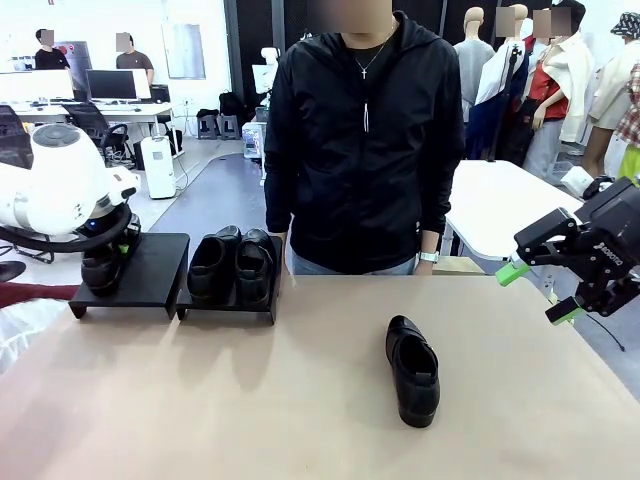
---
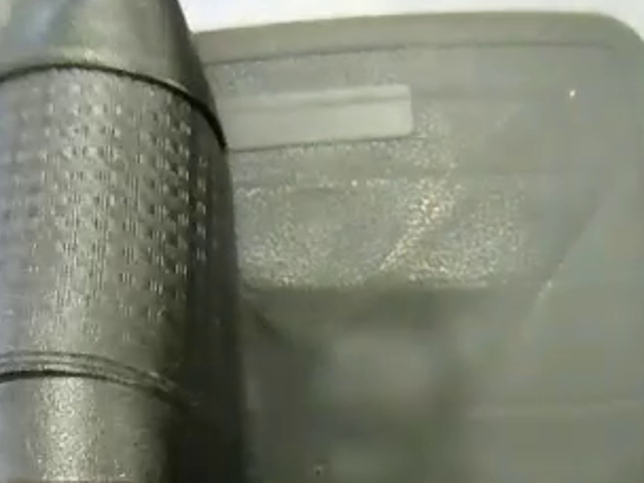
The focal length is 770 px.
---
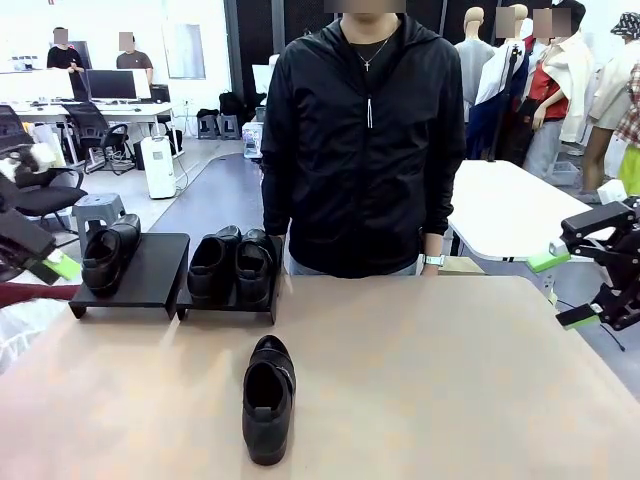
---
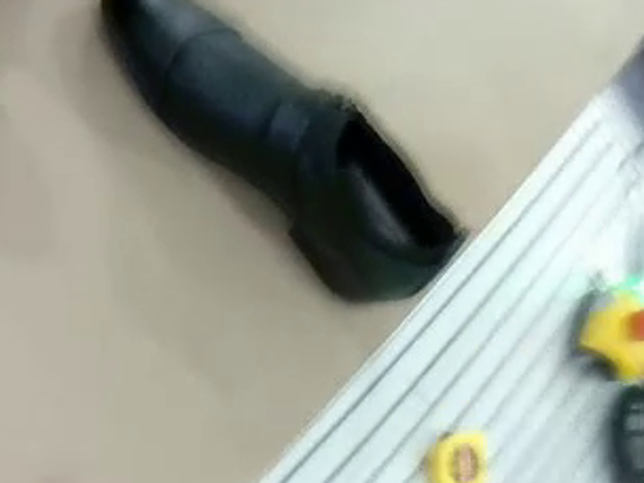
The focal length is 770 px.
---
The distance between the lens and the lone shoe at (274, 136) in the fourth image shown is 44 cm.
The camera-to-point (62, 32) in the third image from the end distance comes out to 15 cm.
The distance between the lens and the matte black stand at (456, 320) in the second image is 21 cm.
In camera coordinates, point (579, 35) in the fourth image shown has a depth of 75 cm.
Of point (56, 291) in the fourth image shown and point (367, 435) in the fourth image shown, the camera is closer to point (56, 291) in the fourth image shown.
